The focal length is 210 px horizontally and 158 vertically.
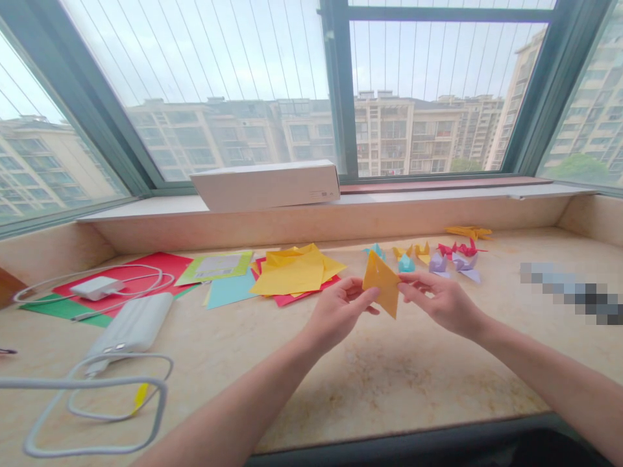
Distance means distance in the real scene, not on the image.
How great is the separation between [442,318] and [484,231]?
0.507 meters

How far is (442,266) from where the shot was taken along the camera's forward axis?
1.379ft

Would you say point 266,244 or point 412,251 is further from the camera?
point 266,244

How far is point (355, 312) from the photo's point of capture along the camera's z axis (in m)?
0.264

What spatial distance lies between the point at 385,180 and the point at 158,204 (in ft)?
2.717

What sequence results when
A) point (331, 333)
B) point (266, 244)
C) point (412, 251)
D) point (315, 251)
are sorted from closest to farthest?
1. point (331, 333)
2. point (412, 251)
3. point (315, 251)
4. point (266, 244)

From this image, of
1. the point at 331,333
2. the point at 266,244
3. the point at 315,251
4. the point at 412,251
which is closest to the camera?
the point at 331,333

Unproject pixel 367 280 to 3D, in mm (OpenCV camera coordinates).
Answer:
(82, 92, 294)

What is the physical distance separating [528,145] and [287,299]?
44.43 inches

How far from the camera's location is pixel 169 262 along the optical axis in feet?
2.339

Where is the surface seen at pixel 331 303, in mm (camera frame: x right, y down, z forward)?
(28, 122, 276)

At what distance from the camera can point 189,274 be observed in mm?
599

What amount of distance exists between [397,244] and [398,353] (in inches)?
15.89

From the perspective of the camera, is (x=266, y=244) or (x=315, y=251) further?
(x=266, y=244)

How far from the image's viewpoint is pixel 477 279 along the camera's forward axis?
14.99 inches

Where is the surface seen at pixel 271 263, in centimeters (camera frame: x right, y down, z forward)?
(-9.4, 9.9, 55.9)

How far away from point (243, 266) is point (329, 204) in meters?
0.320

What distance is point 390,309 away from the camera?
0.289 metres

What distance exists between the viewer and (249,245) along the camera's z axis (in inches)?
28.66

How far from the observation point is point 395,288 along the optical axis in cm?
28.5

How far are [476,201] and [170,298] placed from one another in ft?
2.765

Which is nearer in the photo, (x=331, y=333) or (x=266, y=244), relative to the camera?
(x=331, y=333)

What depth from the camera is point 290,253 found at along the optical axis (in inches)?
22.98
